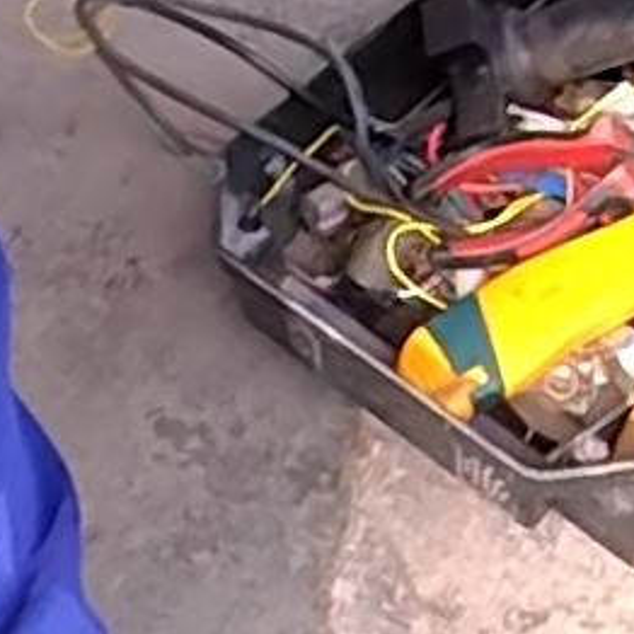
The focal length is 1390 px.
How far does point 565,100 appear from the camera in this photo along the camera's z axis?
60.5 cm

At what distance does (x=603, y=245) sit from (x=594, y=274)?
16 mm

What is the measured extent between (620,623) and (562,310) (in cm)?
11.5

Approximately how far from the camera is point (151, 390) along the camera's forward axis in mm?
559

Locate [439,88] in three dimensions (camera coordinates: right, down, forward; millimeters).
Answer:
(51, -95, 573)

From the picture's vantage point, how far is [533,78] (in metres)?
0.56

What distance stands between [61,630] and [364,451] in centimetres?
22.4

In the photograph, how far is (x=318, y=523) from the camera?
0.53 meters

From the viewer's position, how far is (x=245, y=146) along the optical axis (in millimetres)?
533

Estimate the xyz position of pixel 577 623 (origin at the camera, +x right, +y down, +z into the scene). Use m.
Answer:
(0.094, 0.111, 0.498)

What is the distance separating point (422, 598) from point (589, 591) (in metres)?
0.06

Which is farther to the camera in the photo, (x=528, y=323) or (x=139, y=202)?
(x=139, y=202)

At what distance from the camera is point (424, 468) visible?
1.751 ft

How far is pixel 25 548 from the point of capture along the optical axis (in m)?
0.34

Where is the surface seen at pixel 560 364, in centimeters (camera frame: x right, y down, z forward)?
(8.9, 1.8, 50.6)

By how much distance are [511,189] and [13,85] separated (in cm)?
24.4

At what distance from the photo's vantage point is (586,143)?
533 mm

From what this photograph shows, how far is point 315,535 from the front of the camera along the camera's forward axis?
20.58 inches

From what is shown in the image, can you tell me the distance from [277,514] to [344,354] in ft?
0.28
